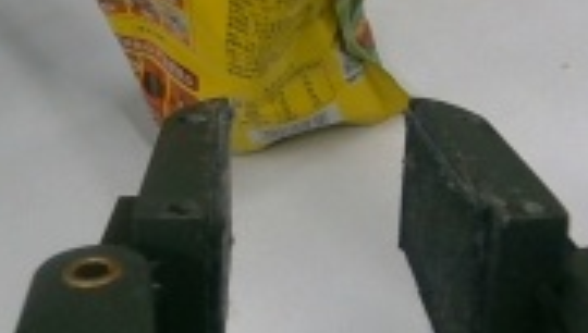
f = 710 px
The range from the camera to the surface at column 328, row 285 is 238 millimetres.
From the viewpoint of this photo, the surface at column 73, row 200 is 280 millimetres away.
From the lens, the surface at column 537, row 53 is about 279 millimetres away.
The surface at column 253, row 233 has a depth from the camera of 256 millimetres.
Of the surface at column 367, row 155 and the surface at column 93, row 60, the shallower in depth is the surface at column 367, row 155.
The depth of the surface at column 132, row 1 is 237 millimetres.
